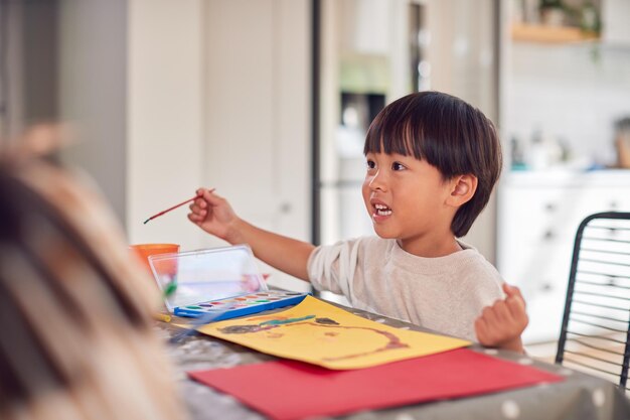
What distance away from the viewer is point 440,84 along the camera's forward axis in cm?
379

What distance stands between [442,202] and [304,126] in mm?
2173

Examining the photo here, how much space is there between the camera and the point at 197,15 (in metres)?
3.12

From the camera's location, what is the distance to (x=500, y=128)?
3756 mm

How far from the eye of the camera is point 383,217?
56.2 inches

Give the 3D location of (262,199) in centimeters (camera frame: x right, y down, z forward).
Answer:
(-25, -5, 346)

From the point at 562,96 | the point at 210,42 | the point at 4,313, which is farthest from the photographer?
the point at 562,96

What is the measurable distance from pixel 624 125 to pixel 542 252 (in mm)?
1525

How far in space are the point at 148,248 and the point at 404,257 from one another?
1.52ft

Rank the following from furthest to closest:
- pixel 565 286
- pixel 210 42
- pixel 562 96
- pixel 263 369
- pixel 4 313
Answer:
pixel 562 96 > pixel 565 286 > pixel 210 42 > pixel 263 369 > pixel 4 313

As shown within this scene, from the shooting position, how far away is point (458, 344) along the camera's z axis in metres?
0.83

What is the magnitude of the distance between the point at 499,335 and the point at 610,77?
457cm

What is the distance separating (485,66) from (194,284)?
2.97 m

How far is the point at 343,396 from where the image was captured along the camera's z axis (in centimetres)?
63

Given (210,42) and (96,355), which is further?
(210,42)

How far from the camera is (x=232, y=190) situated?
3385mm

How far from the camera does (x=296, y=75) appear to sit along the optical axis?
353 cm

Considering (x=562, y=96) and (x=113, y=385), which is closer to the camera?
(x=113, y=385)

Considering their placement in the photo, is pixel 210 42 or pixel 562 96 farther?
pixel 562 96

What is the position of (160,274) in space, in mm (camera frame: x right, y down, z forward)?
(-234, 97, 1127)

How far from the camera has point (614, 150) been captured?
489 centimetres

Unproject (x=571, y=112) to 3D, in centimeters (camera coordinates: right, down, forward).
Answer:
(165, -63, 481)

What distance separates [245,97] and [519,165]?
62.8 inches
